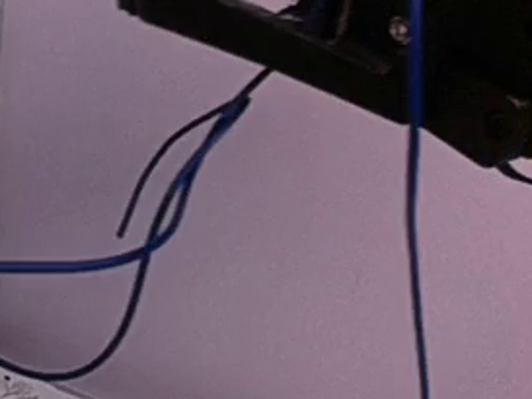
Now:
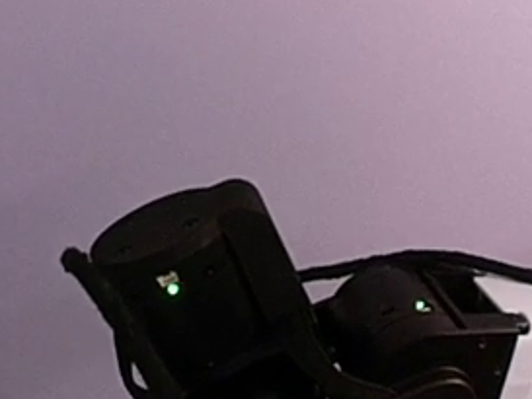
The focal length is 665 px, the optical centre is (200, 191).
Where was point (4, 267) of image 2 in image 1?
[119, 163]
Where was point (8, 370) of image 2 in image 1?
[113, 281]
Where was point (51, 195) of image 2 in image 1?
[177, 82]
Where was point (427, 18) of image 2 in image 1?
out of view
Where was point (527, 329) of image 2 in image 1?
moved
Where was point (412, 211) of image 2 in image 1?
out of view
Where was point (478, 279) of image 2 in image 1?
moved
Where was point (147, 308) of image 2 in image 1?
moved
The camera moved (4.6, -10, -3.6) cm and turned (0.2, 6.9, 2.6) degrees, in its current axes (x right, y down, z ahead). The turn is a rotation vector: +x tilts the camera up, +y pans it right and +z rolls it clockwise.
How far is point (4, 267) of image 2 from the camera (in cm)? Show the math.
Same point in image 1: (119, 163)
Lens distortion: too large to triangulate
Estimated depth ≈ 67.9 cm
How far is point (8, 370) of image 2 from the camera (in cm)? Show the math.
Same point in image 1: (113, 281)
Lens distortion: too large to triangulate
Estimated depth ≈ 71.7 cm
